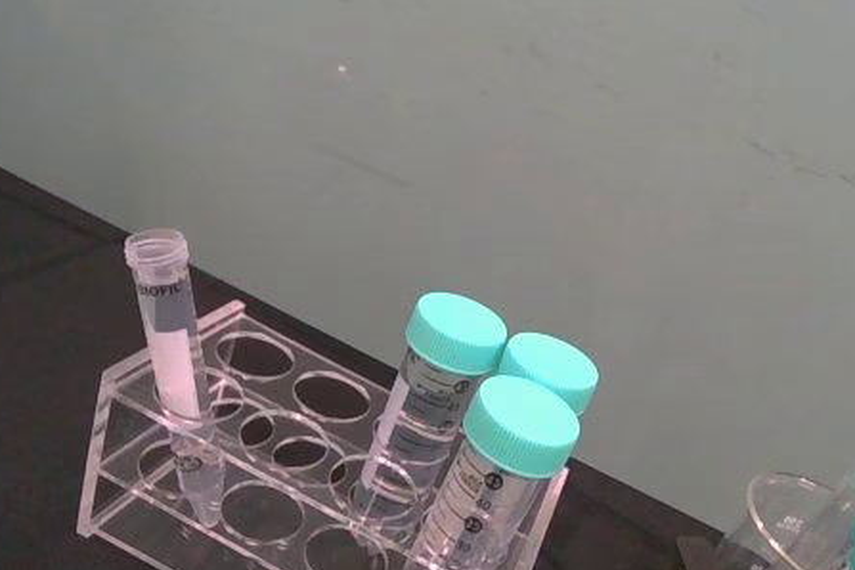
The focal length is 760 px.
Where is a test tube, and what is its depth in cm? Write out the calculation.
Location: (157, 253)
Edges: (155, 384), (203, 372)
Size in the image = √((203 - 155)² + (384 - 372)²) = 49 px
Actual size ≈ 1.6 cm
Distance from the camera = focal length · actual size / size in the image = 760 · 1.6 / 49 = 24.8 cm
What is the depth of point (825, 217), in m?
0.681
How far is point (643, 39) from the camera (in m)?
0.674
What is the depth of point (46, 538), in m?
0.273
